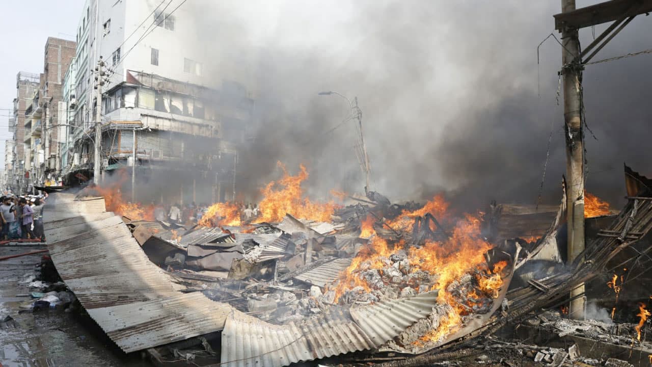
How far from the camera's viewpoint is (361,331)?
4.35 metres

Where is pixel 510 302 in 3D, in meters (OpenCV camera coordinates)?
(2.73, 1.76, 5.52)

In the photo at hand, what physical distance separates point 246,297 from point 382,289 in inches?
102

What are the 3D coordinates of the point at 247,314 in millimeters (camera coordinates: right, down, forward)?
(-1293, 2160, 6160)

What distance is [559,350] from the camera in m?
4.80

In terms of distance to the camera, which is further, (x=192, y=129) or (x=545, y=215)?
(x=192, y=129)

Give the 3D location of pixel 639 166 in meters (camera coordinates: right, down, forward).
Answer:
(9.37, -0.50, 11.16)

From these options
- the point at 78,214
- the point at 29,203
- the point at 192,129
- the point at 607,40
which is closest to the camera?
the point at 607,40

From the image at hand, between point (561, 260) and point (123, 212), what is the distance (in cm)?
1677

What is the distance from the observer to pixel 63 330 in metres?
5.71

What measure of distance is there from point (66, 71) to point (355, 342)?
54677mm

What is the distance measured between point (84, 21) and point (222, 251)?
3743cm

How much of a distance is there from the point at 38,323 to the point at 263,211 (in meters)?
13.1

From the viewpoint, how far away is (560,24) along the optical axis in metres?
5.88

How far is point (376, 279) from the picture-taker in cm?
759

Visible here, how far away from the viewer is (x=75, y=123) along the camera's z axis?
123 feet

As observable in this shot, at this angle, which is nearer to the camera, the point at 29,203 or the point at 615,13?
the point at 615,13

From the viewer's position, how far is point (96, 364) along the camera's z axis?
457 cm

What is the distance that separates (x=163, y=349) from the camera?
436 cm

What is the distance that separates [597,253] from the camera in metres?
5.50

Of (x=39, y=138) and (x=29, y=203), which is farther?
(x=39, y=138)

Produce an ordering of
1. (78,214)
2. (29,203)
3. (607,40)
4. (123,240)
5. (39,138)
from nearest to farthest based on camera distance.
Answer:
1. (607,40)
2. (123,240)
3. (78,214)
4. (29,203)
5. (39,138)

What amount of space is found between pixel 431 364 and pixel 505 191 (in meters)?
11.4
